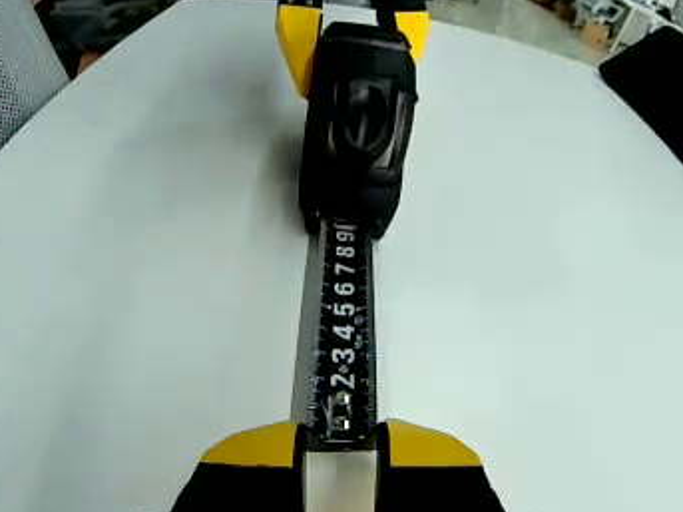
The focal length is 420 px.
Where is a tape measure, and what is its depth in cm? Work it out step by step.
Position in the image: (343, 359)
Opposite edges: (315, 334), (373, 334)
Span in the image = 373 - 315 = 58 px
Real span: about 2.1 cm
Distance from the camera = focal length * real span / span in the image = 420 * 2.1 / 58 = 15.2 cm
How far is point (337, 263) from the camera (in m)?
0.174
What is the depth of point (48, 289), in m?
0.148
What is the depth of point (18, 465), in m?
0.095
